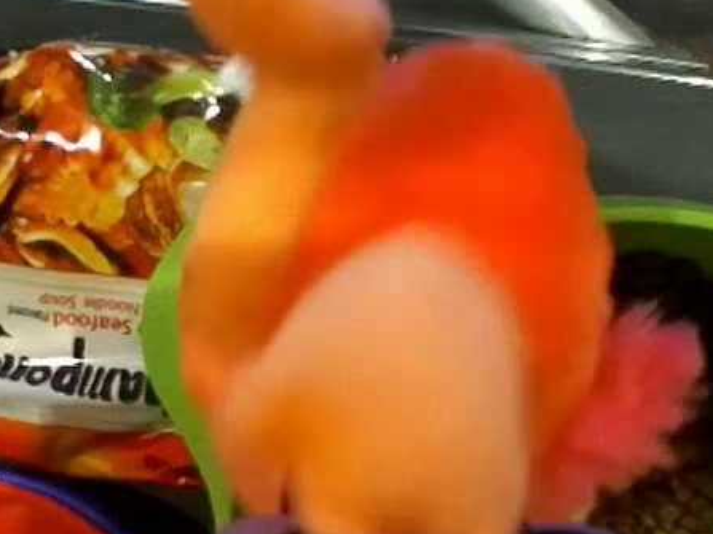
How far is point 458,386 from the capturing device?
145mm

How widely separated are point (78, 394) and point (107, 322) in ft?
0.074

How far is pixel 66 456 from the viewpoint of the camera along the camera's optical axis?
341 millimetres

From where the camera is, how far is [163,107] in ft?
1.052

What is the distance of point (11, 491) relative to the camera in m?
0.338

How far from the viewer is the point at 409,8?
43.5 centimetres

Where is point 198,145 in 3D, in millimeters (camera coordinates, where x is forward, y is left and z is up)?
(320, 43, 33)

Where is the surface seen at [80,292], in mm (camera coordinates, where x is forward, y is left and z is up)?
(328, 79, -7)

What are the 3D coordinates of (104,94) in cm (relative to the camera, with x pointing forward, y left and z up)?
(32.3, 7.0, 4.8)

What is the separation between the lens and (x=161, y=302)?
28.0 centimetres

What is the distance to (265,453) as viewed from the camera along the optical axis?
0.152m

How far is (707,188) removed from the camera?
1.145ft

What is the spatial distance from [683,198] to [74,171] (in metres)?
0.171

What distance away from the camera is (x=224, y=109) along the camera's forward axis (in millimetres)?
321
